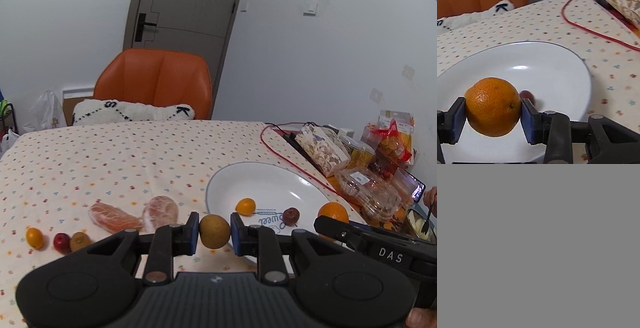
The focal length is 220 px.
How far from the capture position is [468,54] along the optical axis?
402 millimetres

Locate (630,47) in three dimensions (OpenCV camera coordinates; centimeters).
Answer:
(13.9, -4.6, 30.2)

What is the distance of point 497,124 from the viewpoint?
0.124 metres

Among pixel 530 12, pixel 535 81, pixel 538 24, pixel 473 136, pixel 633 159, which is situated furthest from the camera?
pixel 530 12

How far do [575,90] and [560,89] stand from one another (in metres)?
0.025

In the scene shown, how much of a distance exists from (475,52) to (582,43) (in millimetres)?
204

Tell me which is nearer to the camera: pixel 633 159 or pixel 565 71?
pixel 633 159

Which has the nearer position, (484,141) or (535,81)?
(484,141)

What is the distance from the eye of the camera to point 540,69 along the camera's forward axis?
28.9 cm

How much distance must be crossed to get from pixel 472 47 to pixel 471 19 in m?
0.383

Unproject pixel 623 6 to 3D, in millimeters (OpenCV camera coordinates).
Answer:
(149, -121, 335)

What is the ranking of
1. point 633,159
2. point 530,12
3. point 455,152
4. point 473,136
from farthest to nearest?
point 530,12, point 473,136, point 455,152, point 633,159

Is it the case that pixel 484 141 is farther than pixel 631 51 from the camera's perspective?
No

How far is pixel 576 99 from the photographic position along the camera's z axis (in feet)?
0.734

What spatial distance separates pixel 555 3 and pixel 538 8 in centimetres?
4.3

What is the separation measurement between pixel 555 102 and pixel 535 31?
20.6 centimetres

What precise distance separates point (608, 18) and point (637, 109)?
21.9 cm

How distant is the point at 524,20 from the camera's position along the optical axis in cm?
46.9

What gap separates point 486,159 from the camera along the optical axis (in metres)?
0.207

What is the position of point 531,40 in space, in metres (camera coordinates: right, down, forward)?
(-0.012, -0.076, 0.393)

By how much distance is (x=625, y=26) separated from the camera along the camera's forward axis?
0.348m

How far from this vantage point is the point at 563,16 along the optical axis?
0.432m

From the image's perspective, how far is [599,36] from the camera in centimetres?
34.7
